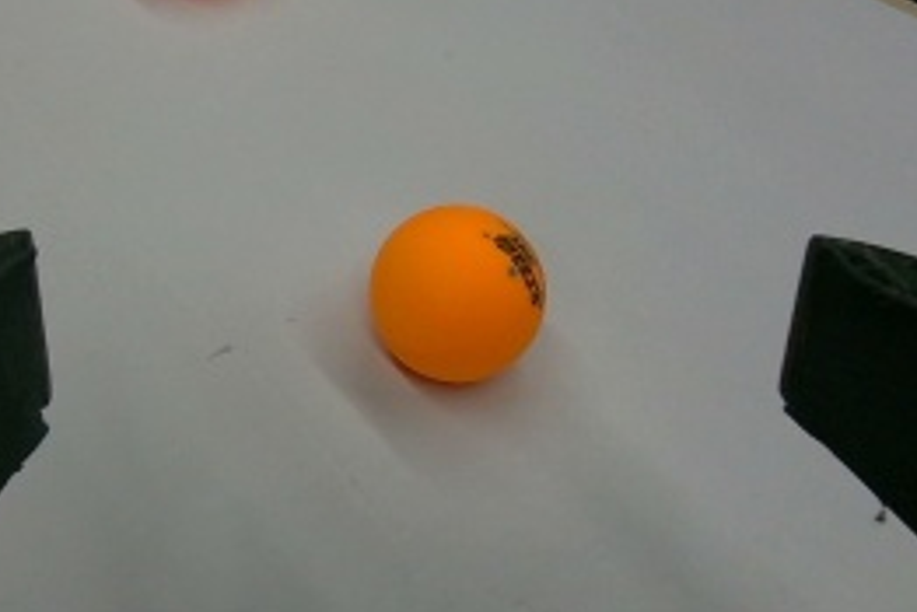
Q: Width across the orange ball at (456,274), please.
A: I'd say 37 millimeters.
